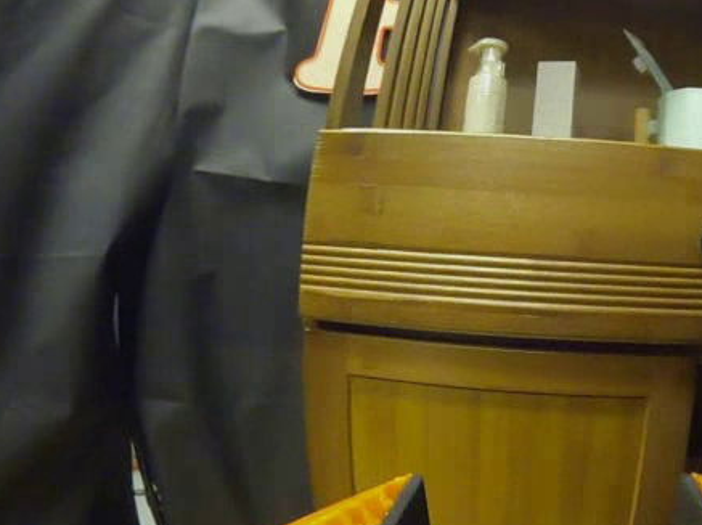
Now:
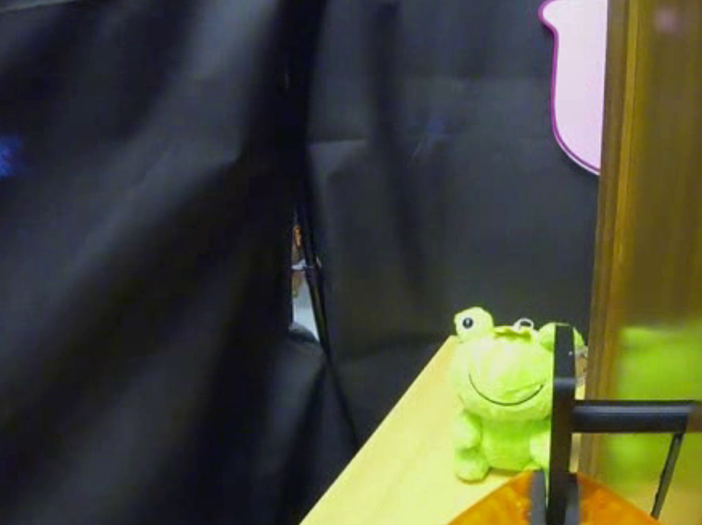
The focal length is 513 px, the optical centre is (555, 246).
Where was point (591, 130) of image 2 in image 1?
hidden
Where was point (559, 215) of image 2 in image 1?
hidden
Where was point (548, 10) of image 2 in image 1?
hidden
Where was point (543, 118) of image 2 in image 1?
hidden
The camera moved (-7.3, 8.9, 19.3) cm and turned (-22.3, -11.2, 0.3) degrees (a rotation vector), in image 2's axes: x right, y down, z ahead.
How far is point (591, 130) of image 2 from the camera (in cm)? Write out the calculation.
In image 1: hidden, so can't triangulate
Depth ≈ 71.6 cm
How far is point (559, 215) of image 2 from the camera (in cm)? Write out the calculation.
In image 1: hidden, so can't triangulate
Depth ≈ 75.6 cm
